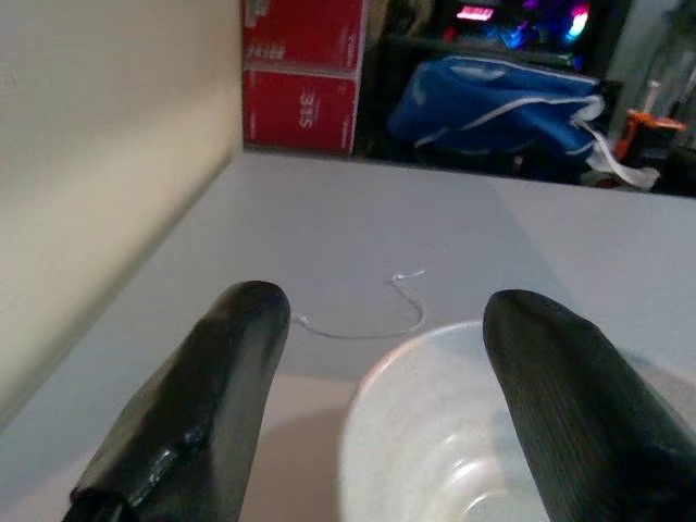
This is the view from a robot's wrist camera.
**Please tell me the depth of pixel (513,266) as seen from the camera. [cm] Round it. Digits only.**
37

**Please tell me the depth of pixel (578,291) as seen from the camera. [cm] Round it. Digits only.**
34

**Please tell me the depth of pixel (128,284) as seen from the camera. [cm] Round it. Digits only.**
30

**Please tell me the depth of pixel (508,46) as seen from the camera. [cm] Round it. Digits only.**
103

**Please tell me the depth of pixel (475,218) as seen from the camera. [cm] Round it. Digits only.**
45

